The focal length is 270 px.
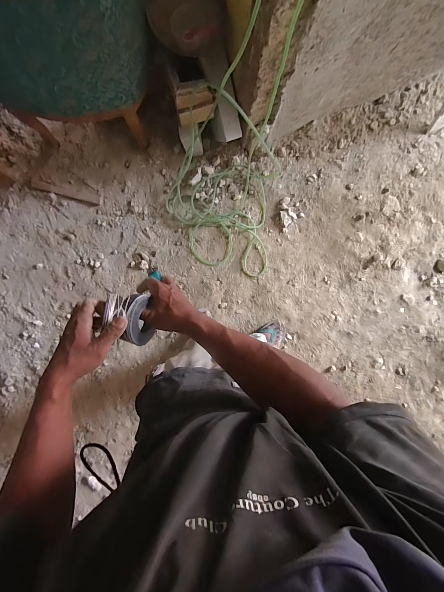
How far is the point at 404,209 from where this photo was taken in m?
1.366

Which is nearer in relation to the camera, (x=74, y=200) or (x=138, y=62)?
(x=138, y=62)

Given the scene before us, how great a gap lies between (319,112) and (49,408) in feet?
4.643

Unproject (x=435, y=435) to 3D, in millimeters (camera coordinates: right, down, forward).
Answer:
(1106, 723, 1407)

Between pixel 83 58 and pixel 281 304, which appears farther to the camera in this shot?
pixel 281 304

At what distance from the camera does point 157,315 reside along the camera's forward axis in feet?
1.419

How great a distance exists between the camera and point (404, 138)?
1.348 meters

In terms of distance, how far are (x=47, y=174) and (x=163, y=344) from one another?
0.978 metres

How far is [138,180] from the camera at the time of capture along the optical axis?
51.38 inches

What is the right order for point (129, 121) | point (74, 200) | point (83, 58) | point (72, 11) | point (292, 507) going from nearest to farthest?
1. point (292, 507)
2. point (72, 11)
3. point (83, 58)
4. point (129, 121)
5. point (74, 200)

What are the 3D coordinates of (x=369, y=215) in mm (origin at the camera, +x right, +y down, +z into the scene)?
(726, -397, 1339)

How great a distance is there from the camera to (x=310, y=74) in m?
0.897

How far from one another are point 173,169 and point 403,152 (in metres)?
1.139

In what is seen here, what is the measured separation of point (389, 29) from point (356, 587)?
50.05 inches

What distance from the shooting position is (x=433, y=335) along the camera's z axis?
1.399 meters

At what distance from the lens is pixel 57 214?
1286 mm

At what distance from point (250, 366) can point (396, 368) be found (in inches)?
53.46

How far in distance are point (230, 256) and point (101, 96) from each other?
77.4cm

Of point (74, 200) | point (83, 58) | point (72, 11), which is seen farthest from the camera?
point (74, 200)

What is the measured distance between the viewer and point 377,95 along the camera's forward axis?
125.0cm

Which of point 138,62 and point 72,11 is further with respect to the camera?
point 138,62

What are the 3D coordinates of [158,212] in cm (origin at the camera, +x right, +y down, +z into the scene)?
(-31.1, -40.8, 132.5)

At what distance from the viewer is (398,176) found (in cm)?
135.2
